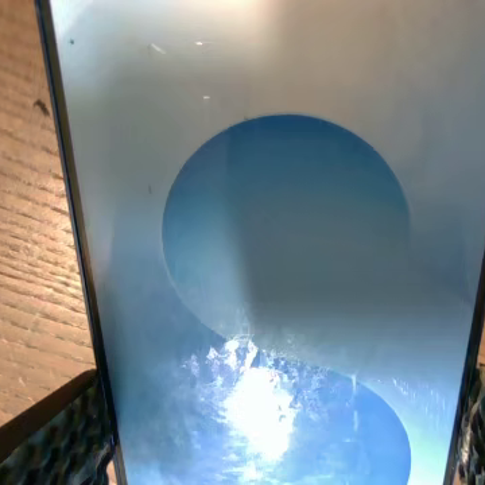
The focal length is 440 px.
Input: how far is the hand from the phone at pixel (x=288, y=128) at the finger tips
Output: Roughly 2.3 inches.
